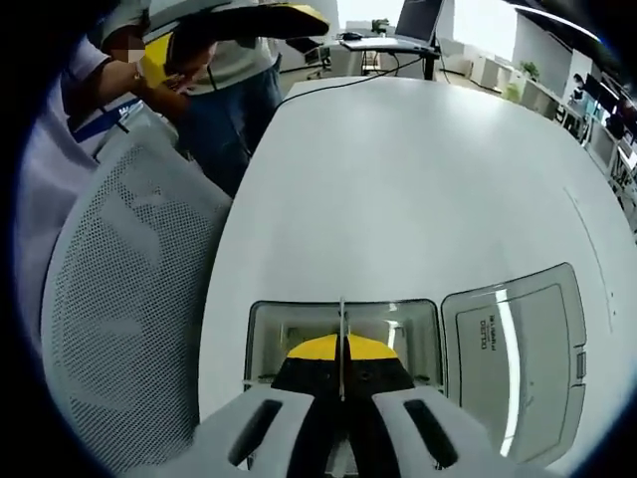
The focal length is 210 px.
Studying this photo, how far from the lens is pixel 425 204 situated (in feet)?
0.68

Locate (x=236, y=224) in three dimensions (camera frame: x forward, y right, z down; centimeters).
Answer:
(21.7, -10.9, -2.0)

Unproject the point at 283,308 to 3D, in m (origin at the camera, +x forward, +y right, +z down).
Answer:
(0.123, -0.031, 0.041)

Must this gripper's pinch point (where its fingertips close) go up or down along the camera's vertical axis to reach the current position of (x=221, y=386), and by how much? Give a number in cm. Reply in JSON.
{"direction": "down", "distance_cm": 7.1}

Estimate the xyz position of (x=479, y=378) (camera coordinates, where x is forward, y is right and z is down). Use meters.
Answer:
(0.086, 0.091, 0.086)

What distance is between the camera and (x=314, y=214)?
21.2 cm

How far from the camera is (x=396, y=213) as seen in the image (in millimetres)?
203

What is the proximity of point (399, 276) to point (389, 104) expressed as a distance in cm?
35.6

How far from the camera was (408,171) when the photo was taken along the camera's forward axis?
233 millimetres

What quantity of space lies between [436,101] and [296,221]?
433 mm

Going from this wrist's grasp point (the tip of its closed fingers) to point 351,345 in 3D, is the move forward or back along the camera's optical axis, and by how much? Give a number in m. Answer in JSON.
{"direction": "back", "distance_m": 0.035}

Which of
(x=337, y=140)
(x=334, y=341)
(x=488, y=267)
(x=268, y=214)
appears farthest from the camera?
(x=337, y=140)

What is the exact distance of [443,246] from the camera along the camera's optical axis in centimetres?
17.9

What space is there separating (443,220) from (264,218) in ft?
0.62

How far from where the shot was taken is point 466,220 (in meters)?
0.19

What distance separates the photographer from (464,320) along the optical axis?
11.0 cm

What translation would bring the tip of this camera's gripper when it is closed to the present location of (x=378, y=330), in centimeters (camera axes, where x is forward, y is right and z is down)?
(1.8, 2.3, 1.1)

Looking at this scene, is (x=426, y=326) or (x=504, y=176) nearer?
(x=426, y=326)

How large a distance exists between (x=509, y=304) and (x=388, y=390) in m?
0.10

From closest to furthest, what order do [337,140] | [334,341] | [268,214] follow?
[334,341]
[268,214]
[337,140]

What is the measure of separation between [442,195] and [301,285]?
0.586 feet

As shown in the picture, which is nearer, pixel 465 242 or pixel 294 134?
pixel 465 242

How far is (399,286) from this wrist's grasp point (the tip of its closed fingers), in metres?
0.06

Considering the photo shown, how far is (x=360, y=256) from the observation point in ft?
0.60

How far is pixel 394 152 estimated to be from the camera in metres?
0.26

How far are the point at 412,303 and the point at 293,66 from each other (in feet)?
16.10

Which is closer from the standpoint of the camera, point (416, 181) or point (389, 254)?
point (389, 254)
